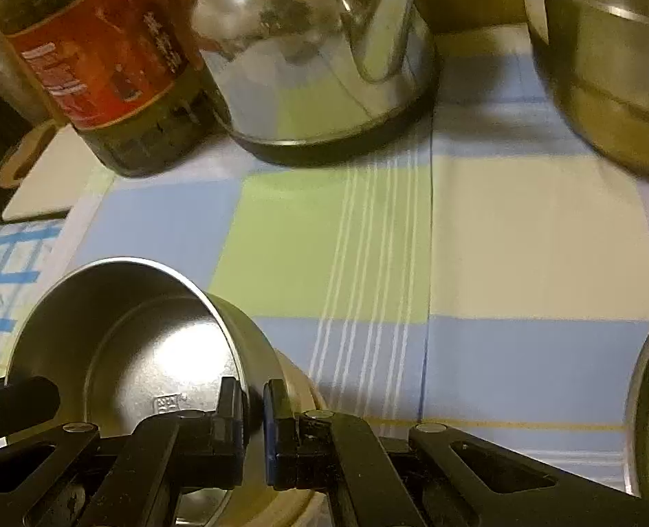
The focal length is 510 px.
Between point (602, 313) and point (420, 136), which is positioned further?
point (420, 136)

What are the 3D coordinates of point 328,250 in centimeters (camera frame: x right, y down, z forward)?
(0.3, -1.0, 40.1)

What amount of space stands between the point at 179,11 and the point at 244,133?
128 mm

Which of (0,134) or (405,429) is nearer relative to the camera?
(405,429)

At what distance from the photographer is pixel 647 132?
303 millimetres

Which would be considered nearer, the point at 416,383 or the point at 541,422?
the point at 541,422

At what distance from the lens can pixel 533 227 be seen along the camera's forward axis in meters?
0.355

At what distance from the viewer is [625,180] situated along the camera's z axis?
1.150ft

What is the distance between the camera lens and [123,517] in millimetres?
58

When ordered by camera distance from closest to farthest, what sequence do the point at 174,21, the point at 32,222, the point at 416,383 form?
1. the point at 416,383
2. the point at 174,21
3. the point at 32,222

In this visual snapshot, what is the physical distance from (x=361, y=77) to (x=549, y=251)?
192mm

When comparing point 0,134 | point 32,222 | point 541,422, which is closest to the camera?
point 541,422

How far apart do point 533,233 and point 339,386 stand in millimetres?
176

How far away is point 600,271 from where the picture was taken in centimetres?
31.8

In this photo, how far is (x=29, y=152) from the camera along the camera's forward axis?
177.1 centimetres

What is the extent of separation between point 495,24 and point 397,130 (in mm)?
207

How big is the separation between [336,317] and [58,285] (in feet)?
0.737

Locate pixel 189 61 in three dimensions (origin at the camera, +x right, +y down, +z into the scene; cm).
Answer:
(-12.0, -18.8, 43.8)

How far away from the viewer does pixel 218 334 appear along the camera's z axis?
184 mm

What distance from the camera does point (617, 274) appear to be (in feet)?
1.024

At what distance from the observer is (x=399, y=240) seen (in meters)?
0.387

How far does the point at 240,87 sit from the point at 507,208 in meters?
0.240

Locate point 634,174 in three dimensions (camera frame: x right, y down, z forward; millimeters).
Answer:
(250, -69, 351)
